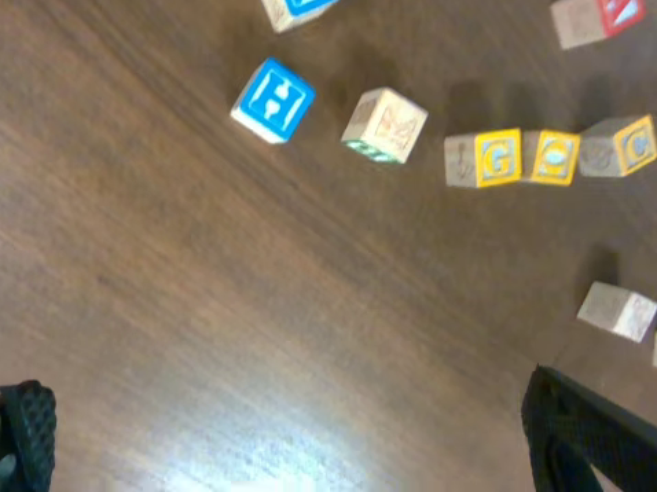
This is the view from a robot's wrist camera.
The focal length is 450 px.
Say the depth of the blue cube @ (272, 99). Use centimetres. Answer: I'd say 22.2 centimetres.
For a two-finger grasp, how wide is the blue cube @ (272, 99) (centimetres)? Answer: roughly 3.1 centimetres
